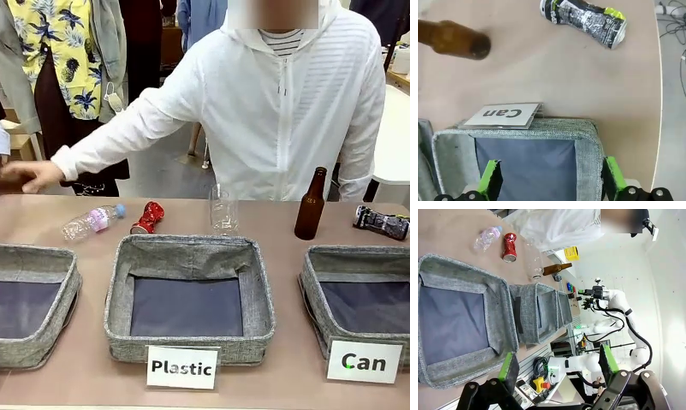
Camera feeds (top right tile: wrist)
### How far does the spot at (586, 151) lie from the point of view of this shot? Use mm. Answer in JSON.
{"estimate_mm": 295}

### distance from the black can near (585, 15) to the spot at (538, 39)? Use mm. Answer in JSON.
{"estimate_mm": 97}

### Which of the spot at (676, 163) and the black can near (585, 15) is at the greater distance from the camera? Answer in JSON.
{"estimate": "spot at (676, 163)"}

